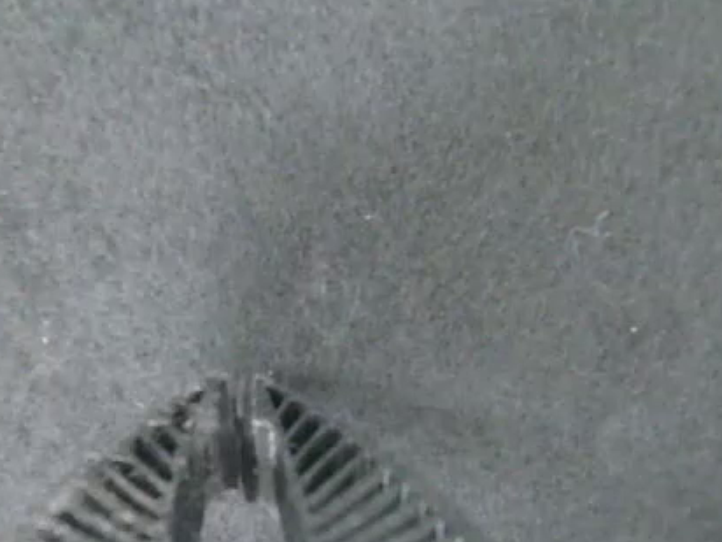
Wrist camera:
Out of pixel (261, 0) and pixel (558, 535), which is closer in? pixel (261, 0)
i need the depth for pixel (211, 397)
Round it. around 12 cm
Range to pixel (342, 239)? Round it. around 13 cm
Depth estimate for pixel (16, 439), please. Round it. around 13 cm
